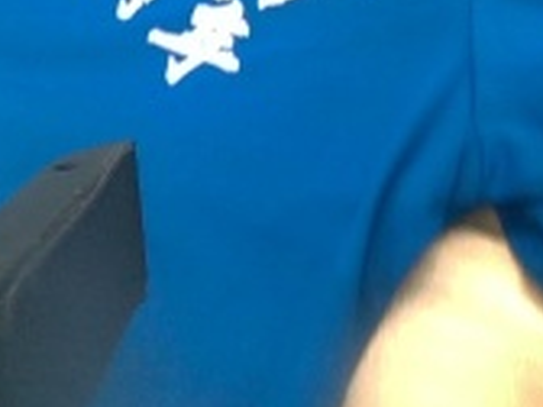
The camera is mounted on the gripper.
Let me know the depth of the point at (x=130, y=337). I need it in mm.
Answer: I'd estimate 144 mm.
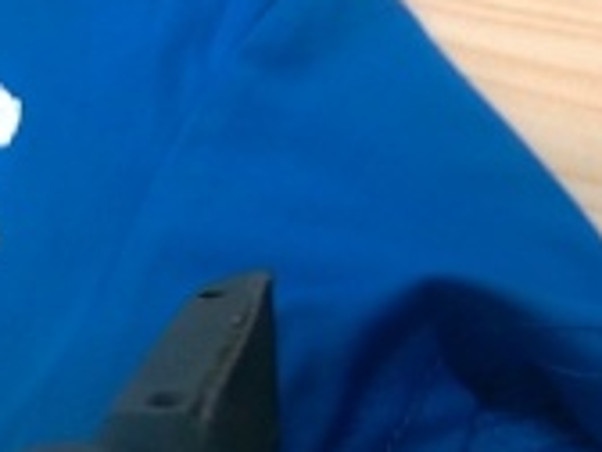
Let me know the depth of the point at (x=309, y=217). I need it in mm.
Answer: I'd estimate 142 mm.
